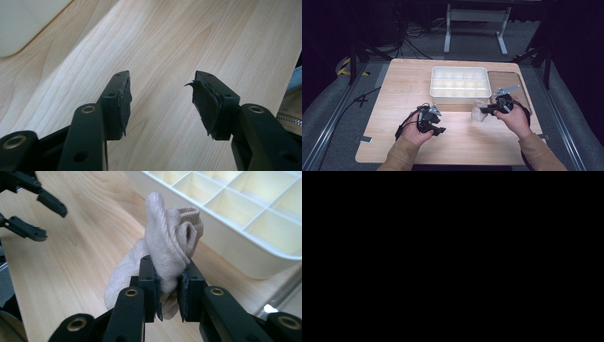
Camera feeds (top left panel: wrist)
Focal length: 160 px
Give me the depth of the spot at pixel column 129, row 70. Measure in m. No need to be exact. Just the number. 0.17
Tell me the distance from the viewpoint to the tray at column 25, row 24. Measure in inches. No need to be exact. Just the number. 6
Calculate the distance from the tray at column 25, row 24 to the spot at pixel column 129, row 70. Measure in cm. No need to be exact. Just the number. 12
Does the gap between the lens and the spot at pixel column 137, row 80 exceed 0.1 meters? Yes.
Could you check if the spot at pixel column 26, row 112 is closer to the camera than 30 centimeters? Yes.
